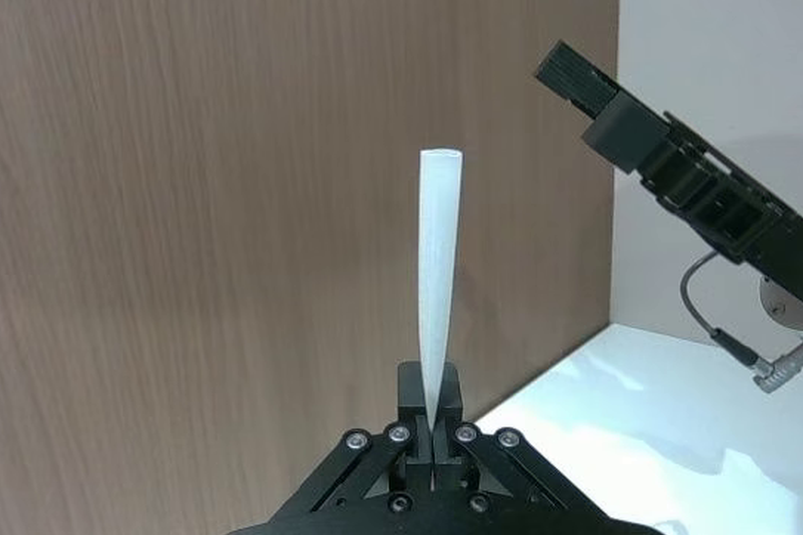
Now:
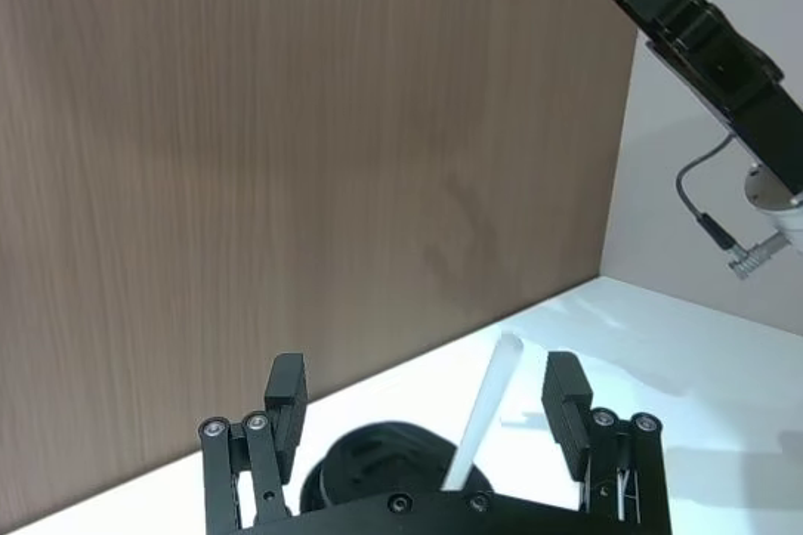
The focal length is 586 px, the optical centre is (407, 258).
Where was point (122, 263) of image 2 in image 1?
[78, 437]
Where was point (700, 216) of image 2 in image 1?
[713, 332]
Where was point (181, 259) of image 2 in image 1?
[147, 416]
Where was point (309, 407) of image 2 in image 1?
hidden
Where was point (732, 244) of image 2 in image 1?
[755, 359]
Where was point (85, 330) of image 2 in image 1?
[43, 517]
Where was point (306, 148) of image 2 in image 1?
[275, 270]
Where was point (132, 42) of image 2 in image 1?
[61, 203]
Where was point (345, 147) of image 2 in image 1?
[318, 259]
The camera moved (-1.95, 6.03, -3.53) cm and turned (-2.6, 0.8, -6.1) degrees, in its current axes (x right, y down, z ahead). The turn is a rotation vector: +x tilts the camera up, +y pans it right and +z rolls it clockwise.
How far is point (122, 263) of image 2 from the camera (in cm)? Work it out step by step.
Match in image 1: (78, 437)
Lens distortion: small
With the camera's turn undone = (78, 437) rotated by (2.6, -0.8, 6.1) degrees = (55, 374)
Shift in y = 374 - 263 = 111 px
Pixels from centre = 374 - 258 = 116 px
Depth = (focal length * move down - pixels from centre * move ahead) / shift = (586 * 6.03 - 116 * (-3.53)) / 111 = (3533.58 - (-409.48)) / 111 = 3943.06 / 111 = 35.5 cm
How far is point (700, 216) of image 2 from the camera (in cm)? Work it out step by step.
Match in image 1: (713, 332)
Lens distortion: small
With the camera's turn undone = (713, 332) rotated by (2.6, -0.8, 6.1) degrees = (693, 336)
Shift in y = 336 - 216 = 120 px
Pixels from centre = 336 - 258 = 78 px
Depth = (focal length * move down - pixels from centre * move ahead) / shift = (586 * 6.03 - 78 * (-3.53)) / 120 = (3533.58 - (-275.34)) / 120 = 3808.92 / 120 = 31.7 cm
